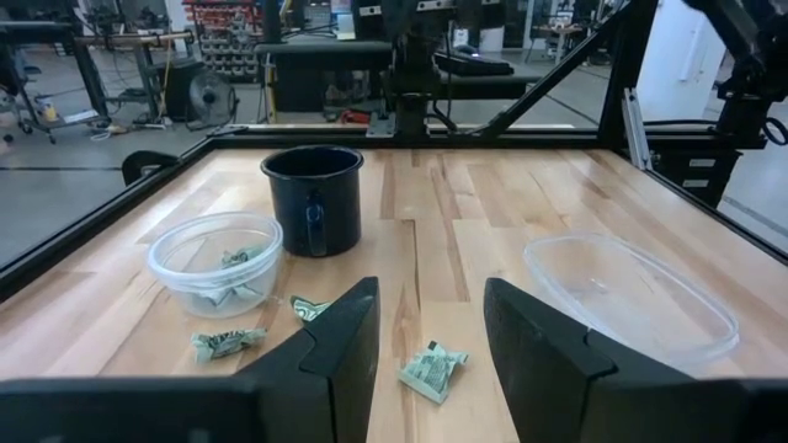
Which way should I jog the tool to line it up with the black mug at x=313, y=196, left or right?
Left, judging by the image.
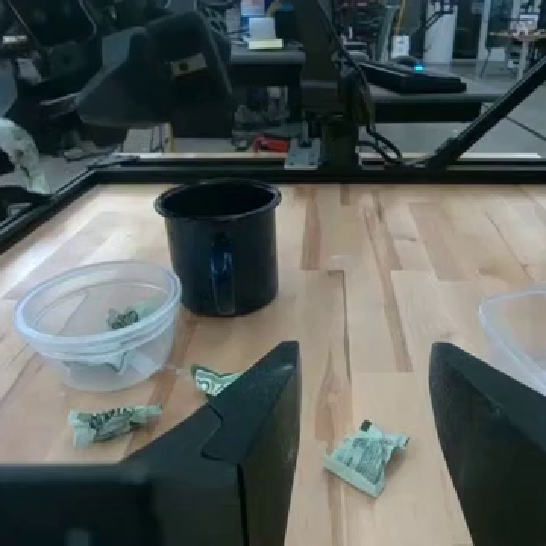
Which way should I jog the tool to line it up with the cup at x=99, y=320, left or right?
Left, judging by the image.
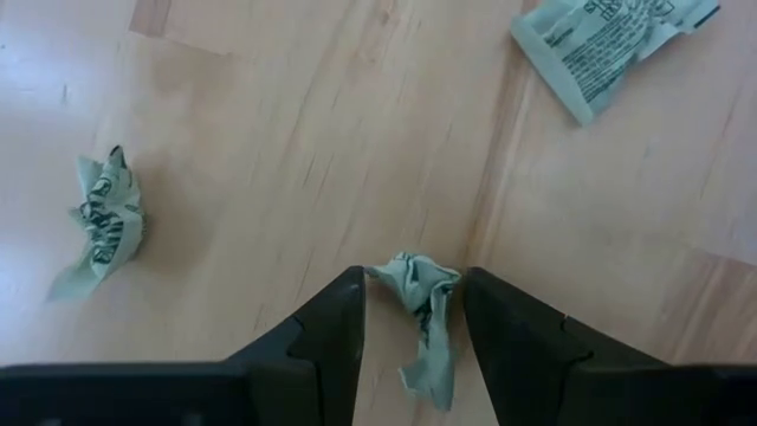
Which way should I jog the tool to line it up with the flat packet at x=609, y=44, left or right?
Right, judging by the image.
